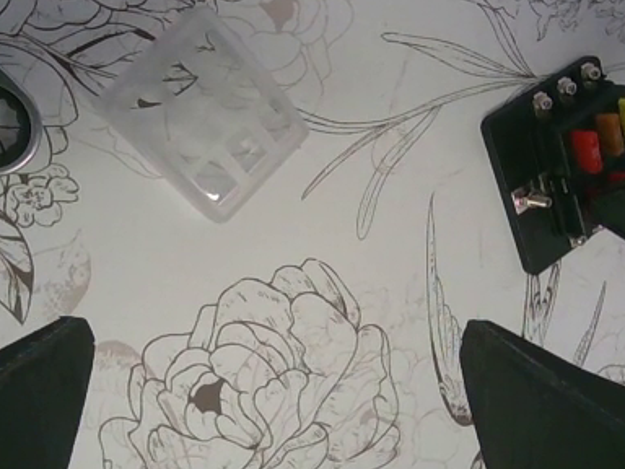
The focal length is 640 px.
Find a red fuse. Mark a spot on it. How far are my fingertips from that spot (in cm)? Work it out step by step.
Where the fingertips would meet: pixel (255, 331), depth ≈ 15.0 cm
Red fuse: pixel (583, 139), depth ≈ 27.6 cm
Forward = object depth − fingertip depth = 27.6 − 15.0 = 12.6 cm
Right of the fingertips ≈ 13.7 cm
Down from the fingertips ≈ -6.8 cm
Total distance = √(forward² + right² + down²) = √(12.6² + 13.7² + (-6.8)²) = 19.8 cm
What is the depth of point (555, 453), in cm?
9.9
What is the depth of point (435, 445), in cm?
32.3
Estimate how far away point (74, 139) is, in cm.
21.9
